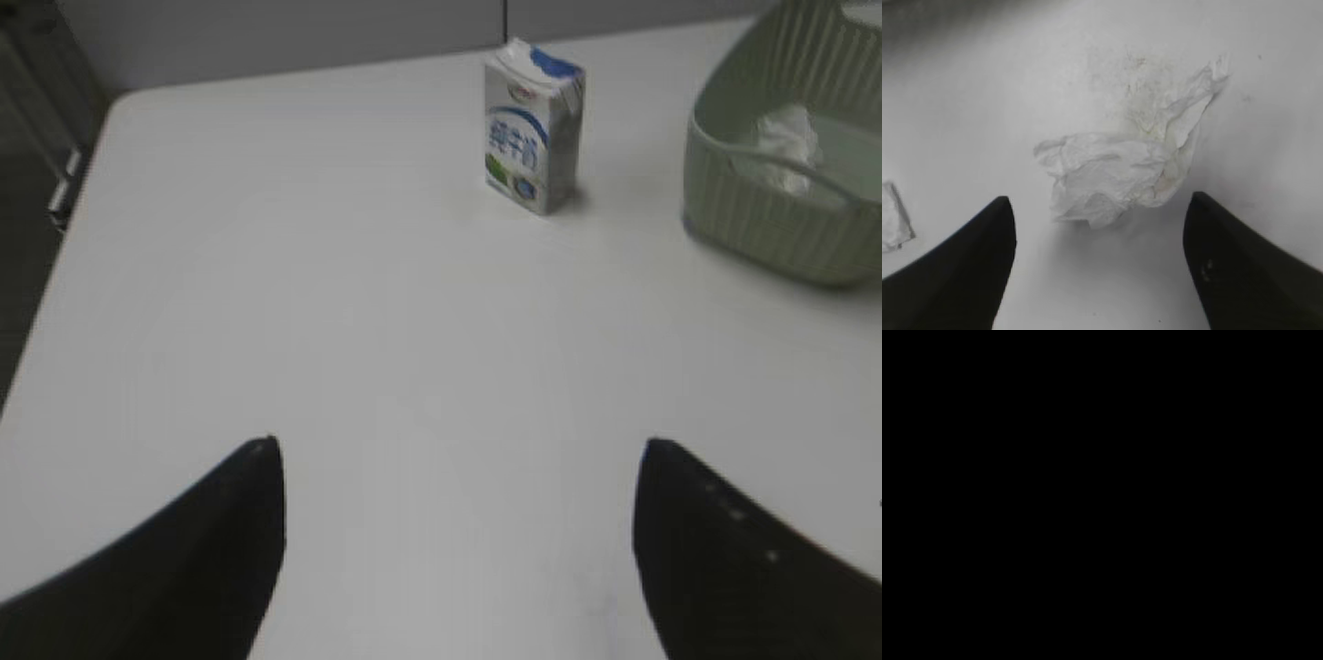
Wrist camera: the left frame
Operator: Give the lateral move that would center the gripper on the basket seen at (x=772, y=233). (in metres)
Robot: For the basket seen at (x=772, y=233): 0.209 metres to the right.
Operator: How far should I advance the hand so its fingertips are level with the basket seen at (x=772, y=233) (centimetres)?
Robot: Roughly 32.8 centimetres.
